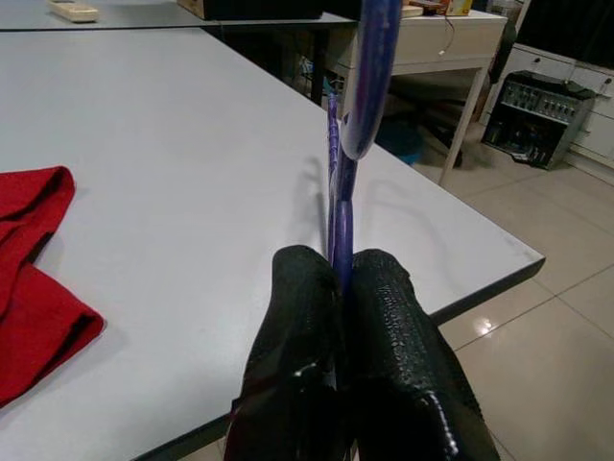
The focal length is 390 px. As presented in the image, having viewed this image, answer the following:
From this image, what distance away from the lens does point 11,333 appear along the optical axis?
165 millimetres

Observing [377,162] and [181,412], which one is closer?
[181,412]

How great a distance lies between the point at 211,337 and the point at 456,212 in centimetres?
20.0

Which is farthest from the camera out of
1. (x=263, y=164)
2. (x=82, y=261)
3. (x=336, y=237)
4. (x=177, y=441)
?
(x=263, y=164)

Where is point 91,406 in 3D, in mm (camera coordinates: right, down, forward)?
(-85, 70, 151)

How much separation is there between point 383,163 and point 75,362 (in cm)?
26.9

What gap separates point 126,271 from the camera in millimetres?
212

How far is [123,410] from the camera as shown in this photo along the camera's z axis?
5.95 inches

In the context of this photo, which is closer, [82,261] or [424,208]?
[82,261]

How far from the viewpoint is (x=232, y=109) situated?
0.42 meters

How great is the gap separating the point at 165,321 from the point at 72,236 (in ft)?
0.31

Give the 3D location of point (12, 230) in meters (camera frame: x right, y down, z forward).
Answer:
(-0.167, 0.002, 0.218)

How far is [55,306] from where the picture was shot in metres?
0.18

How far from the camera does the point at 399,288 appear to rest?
0.07 metres

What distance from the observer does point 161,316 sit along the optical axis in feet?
0.62

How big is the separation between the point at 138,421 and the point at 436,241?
0.20 metres

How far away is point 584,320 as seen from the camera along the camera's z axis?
1078 millimetres

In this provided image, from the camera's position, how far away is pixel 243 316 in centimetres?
19.3

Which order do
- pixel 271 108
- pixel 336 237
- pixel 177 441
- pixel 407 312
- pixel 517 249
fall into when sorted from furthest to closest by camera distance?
pixel 271 108 → pixel 517 249 → pixel 177 441 → pixel 336 237 → pixel 407 312

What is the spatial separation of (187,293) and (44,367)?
0.07m

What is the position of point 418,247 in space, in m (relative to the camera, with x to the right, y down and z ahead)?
(0.073, 0.013, 0.253)

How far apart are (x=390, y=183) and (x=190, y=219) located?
160mm
